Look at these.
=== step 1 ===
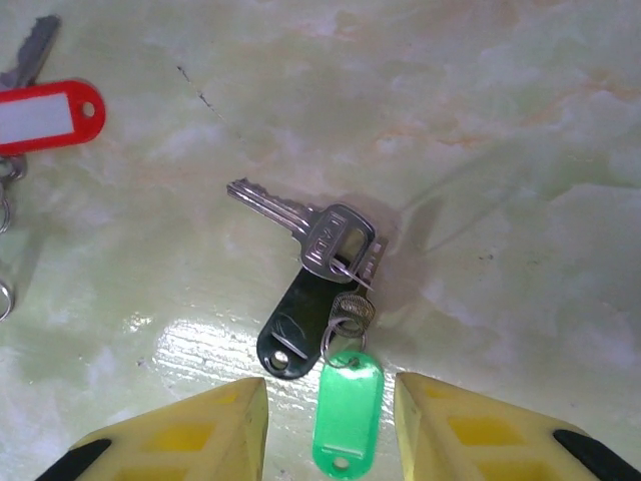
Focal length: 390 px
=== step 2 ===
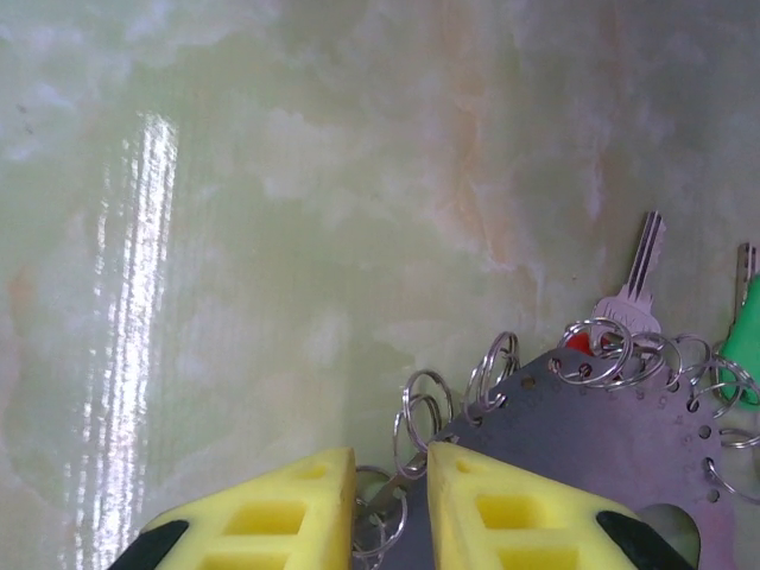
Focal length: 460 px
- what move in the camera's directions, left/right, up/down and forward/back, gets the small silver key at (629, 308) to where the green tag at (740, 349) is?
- right: 1.4 inches, down: 0.5 inches and forward: 0.0 inches
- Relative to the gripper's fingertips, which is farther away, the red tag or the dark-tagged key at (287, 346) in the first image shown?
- the red tag
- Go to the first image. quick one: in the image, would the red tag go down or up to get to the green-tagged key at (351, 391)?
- down
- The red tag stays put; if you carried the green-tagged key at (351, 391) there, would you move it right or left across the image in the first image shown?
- left
